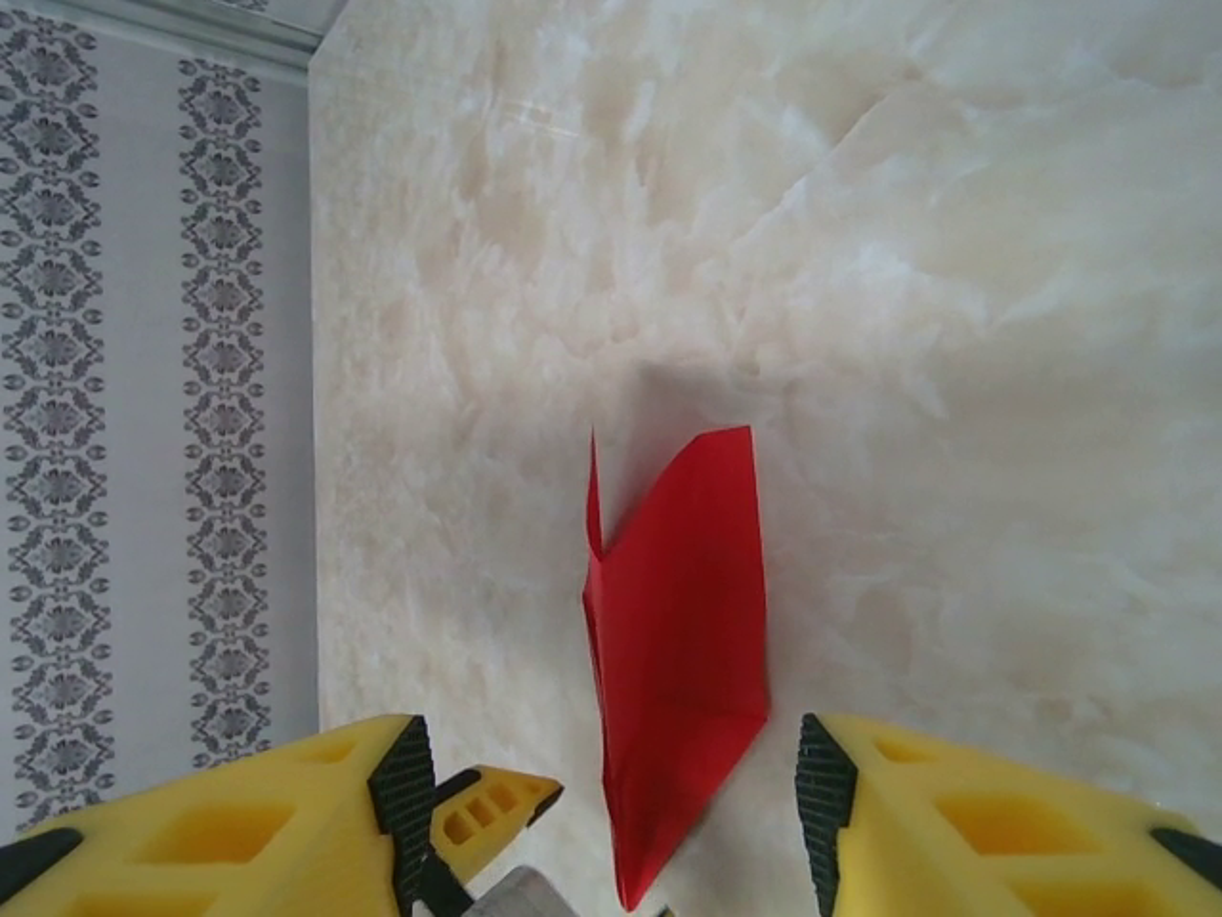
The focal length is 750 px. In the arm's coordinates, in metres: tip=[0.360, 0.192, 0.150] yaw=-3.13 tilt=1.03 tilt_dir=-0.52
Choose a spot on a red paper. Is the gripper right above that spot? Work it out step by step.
Red paper: at (673, 597)
Spot straight below the gripper: (1103, 619)
Error right in the image: about -0.148 m
Error up in the image: about -0.014 m, after correcting for the viewing angle (in raw pixels, the point is above the landing spot)
Image right, in the arm's axes = (cos(yaw), sin(yaw)) = (cos(-3.13), sin(-3.13)) = (-1.000, -0.012)
Image up, in the arm's axes = (-sin(yaw), cos(yaw)) = (0.012, -1.000)
Move = error right * image right + error up * image up = -0.148 * (-1.000, -0.012) + (-0.014) * (0.012, -1.000) = (0.148, 0.016) m
Target = tip + move = (0.360, 0.192) + (0.148, 0.016) = (0.508, 0.208) m
Length of the move = sqrt(0.148^2 + 0.016^2) = 0.149 m
Lined up (within 0.02 m)? 0.149 >= 0.02, so no
